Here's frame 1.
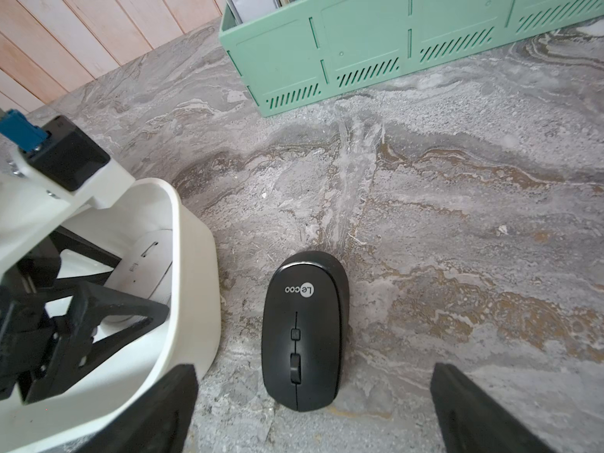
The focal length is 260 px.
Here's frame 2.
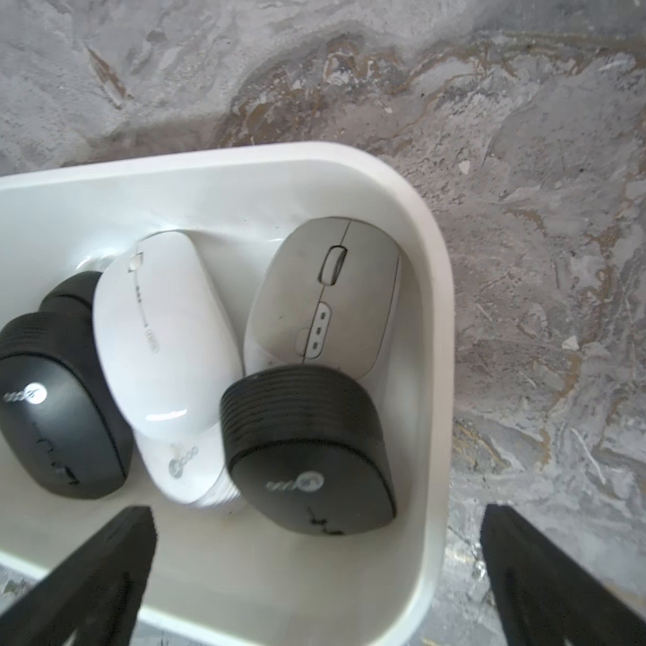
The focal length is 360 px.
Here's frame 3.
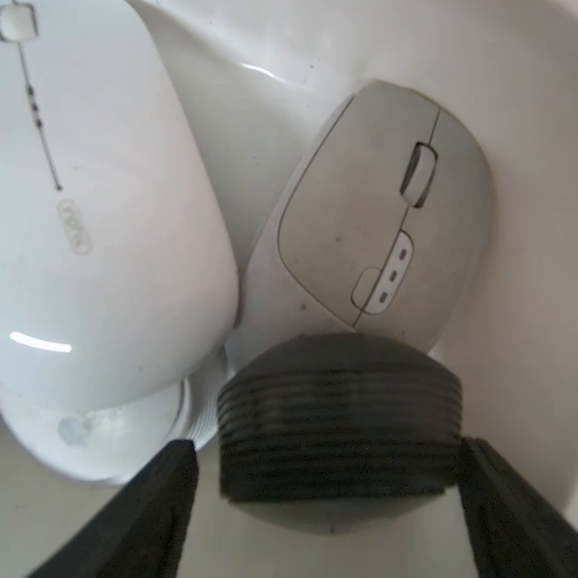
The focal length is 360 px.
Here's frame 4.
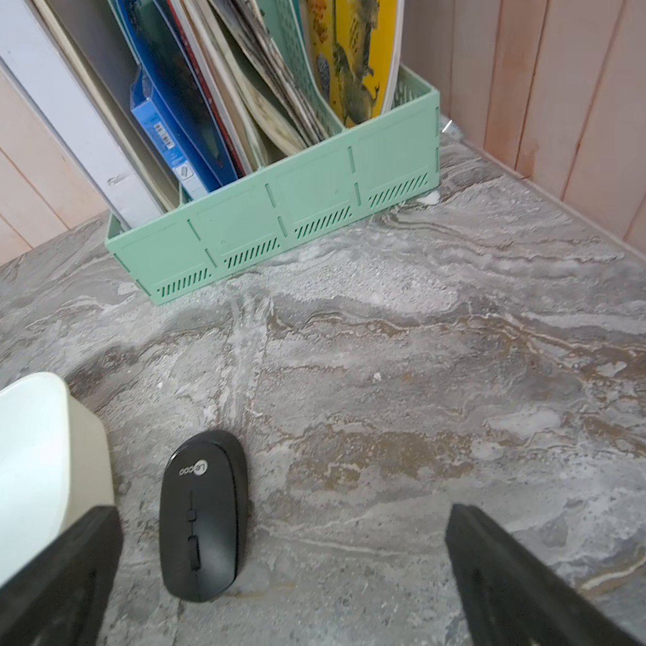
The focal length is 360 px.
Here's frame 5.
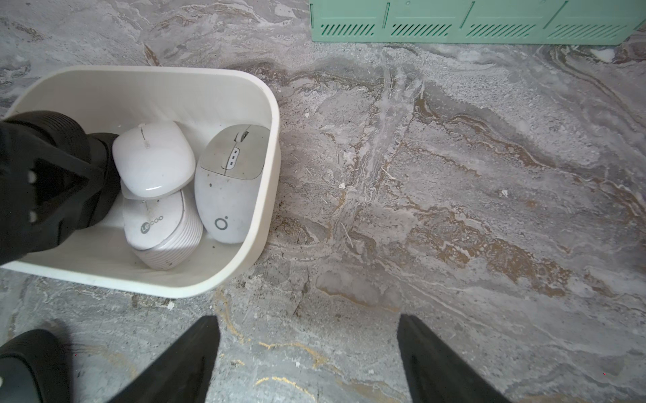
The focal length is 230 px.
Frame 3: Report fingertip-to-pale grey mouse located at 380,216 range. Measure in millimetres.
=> 61
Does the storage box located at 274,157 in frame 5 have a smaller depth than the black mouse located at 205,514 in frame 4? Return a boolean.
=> True
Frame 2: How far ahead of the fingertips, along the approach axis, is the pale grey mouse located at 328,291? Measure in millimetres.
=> 77
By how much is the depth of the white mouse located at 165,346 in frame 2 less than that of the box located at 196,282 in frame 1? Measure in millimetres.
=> 31
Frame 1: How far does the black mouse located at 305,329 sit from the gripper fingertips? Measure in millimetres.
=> 75
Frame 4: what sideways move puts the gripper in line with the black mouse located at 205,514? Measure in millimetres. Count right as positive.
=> -54
